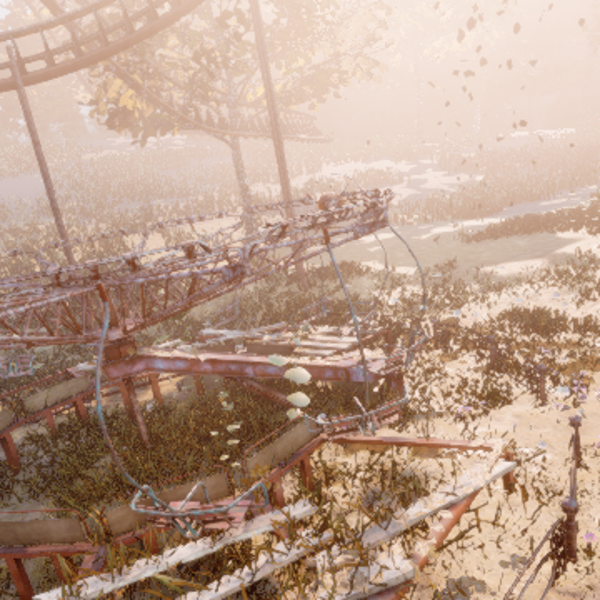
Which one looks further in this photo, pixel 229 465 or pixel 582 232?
pixel 582 232

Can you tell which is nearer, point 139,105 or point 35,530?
point 35,530

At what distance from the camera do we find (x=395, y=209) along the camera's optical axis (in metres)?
34.7

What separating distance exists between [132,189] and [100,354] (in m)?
46.3

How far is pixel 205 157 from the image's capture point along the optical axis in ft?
247

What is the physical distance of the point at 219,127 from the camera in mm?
30810

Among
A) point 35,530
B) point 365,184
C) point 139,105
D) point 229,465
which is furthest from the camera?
point 365,184

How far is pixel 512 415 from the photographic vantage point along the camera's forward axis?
8.98 metres

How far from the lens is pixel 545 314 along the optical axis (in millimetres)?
14233

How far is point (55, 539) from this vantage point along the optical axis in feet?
20.5

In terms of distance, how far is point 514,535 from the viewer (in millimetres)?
5950

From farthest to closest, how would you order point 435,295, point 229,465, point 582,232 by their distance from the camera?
point 582,232 > point 435,295 > point 229,465

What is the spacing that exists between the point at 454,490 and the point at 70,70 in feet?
56.2

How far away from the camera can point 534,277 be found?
16840 mm

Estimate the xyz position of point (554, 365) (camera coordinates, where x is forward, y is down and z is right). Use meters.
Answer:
(10.74, 1.37, 5.17)

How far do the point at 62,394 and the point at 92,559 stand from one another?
6.54m

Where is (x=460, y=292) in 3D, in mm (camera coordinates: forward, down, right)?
(17659, -184, 5315)

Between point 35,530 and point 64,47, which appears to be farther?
point 64,47

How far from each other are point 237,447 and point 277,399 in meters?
1.40

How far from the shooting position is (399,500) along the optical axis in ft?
23.6

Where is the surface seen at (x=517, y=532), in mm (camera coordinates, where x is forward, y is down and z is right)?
(6122, 2784, 2594)

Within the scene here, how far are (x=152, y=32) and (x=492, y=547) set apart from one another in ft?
58.6

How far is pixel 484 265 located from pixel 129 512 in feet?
55.7
